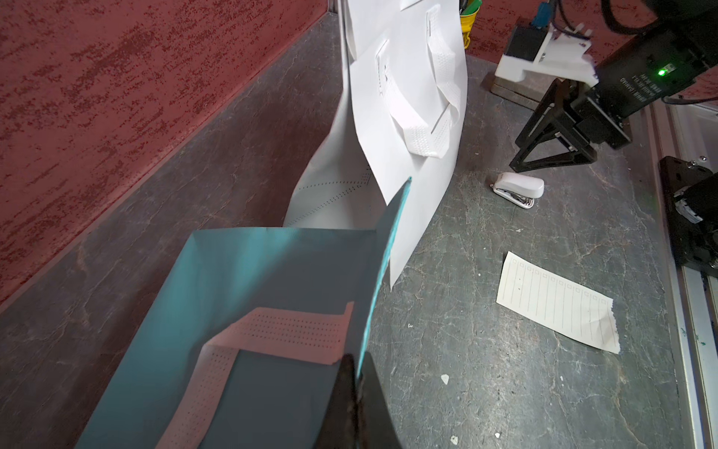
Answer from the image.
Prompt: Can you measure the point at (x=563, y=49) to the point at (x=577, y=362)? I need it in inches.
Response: 12.4 inches

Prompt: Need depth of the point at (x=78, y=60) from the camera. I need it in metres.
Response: 0.280 metres

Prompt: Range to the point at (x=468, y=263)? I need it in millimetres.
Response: 334 millimetres

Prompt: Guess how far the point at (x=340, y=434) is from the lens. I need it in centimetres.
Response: 6.1 centimetres

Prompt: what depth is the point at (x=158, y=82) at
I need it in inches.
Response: 14.3 inches

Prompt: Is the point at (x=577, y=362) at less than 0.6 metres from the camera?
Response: Yes

